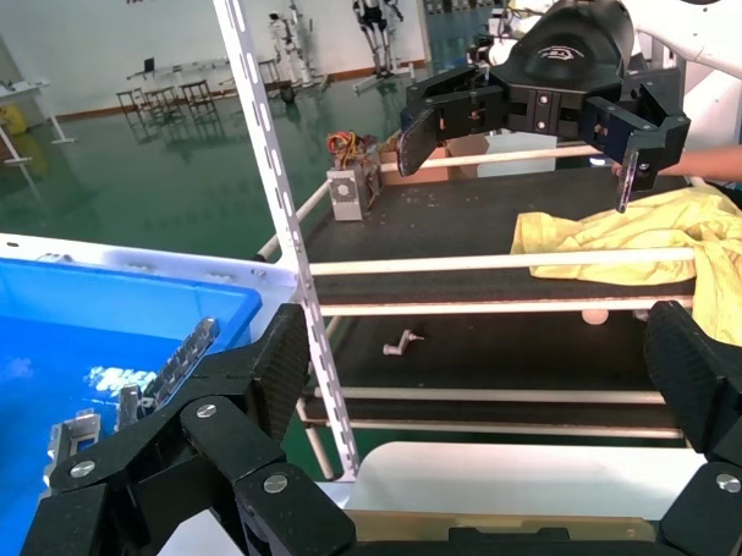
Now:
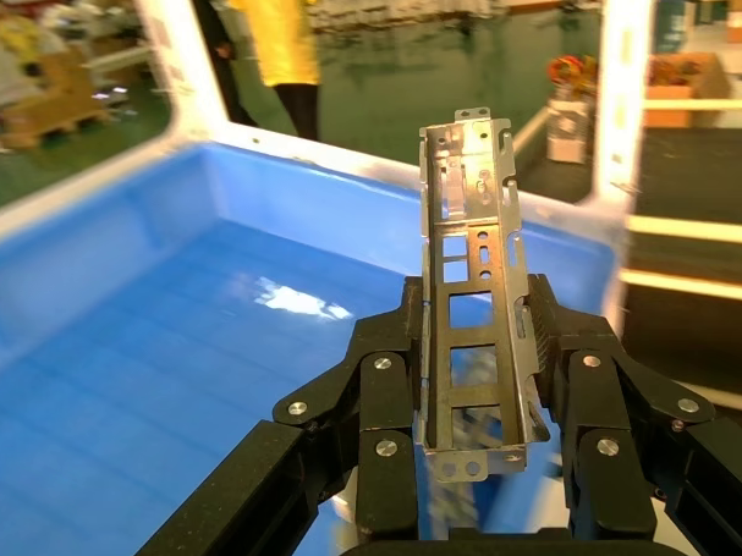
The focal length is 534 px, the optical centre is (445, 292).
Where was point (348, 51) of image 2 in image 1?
[169, 127]
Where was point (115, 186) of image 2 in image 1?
out of view
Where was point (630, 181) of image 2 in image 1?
[294, 244]
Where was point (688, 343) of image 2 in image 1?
[472, 356]
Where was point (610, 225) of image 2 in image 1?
[292, 275]
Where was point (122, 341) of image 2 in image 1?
out of view
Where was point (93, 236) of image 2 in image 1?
out of view
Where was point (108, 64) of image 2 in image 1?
out of view
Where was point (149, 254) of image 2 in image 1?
out of view
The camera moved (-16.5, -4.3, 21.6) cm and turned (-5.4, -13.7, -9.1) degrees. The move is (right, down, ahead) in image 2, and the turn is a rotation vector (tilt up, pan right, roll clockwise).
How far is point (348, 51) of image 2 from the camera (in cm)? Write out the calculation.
Match in image 1: (169, 127)
Lens distortion: small
Without the rotation = (169, 127) rotated by (5.4, 13.7, 9.1) degrees = (339, 56)
Shift in x = 339 − 348 = -9 px, too small to triangulate
Depth ≈ 552.4 cm
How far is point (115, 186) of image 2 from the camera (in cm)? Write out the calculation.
Match in image 1: out of view, so can't triangulate
Depth ≈ 40.0 cm
